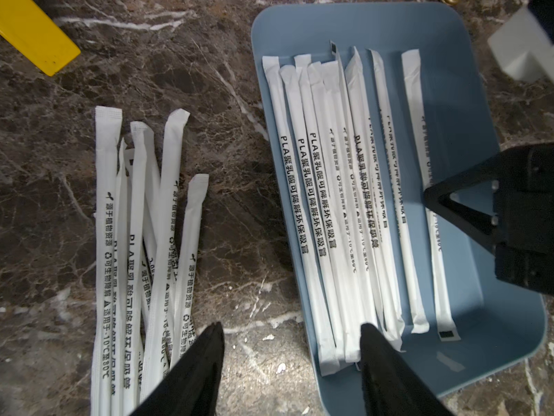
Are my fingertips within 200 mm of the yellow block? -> nope
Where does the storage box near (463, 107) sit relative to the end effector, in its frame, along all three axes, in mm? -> 158 mm right; 64 mm up; 158 mm forward
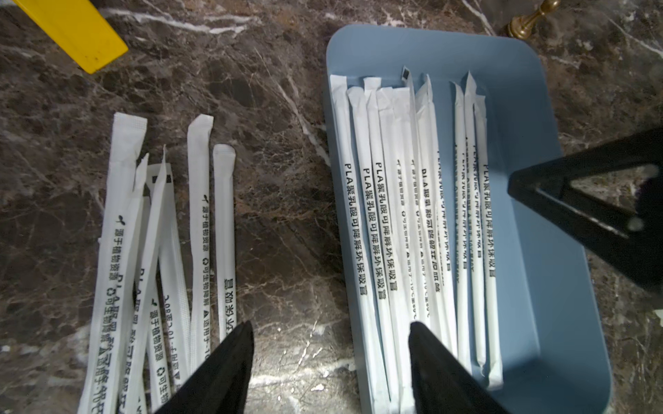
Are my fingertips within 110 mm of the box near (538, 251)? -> nope
